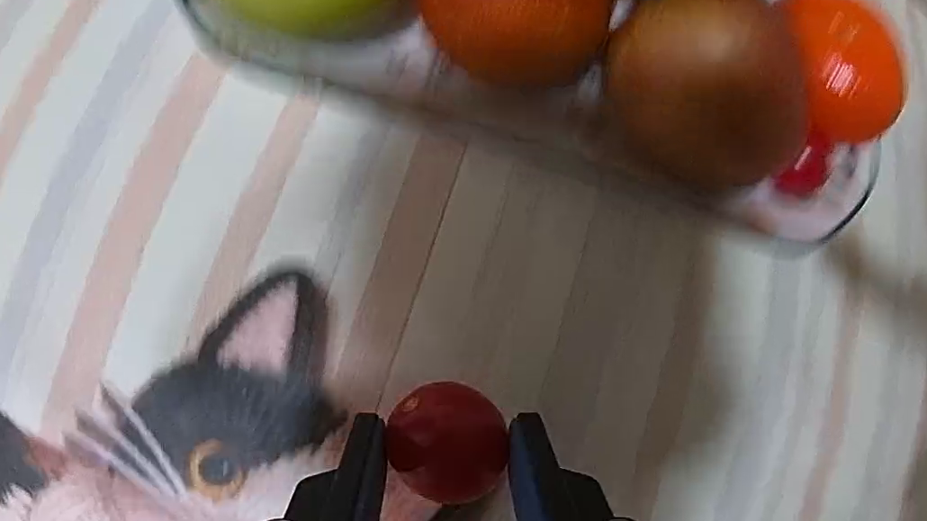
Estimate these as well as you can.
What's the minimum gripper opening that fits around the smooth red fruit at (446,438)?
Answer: 3.0cm
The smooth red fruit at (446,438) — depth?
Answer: 11.8cm
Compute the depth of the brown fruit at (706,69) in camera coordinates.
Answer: 11.4cm
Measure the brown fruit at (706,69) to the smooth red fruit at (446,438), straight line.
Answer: 10.5cm
